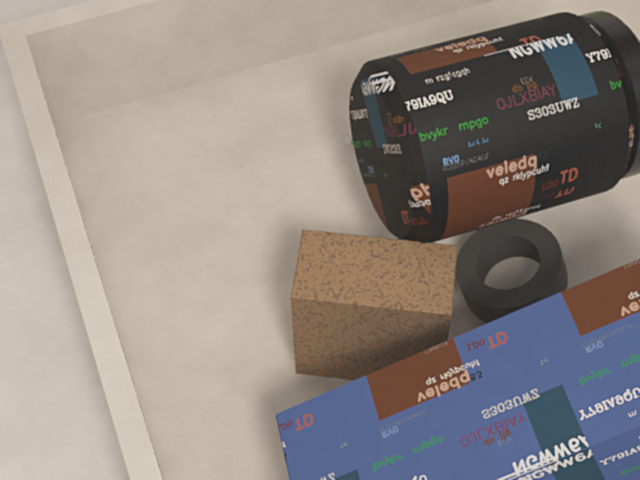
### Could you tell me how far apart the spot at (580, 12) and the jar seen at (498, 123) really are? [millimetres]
That's roughly 239 mm.

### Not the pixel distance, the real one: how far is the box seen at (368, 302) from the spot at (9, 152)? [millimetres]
That's roughly 257 mm.

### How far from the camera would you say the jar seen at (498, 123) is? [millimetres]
About 505 mm.

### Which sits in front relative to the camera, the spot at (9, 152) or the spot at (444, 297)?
The spot at (444, 297) is nearer.

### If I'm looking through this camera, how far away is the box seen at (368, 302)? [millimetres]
Close to 513 mm.

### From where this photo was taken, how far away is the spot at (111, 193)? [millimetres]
Its depth is about 640 mm.

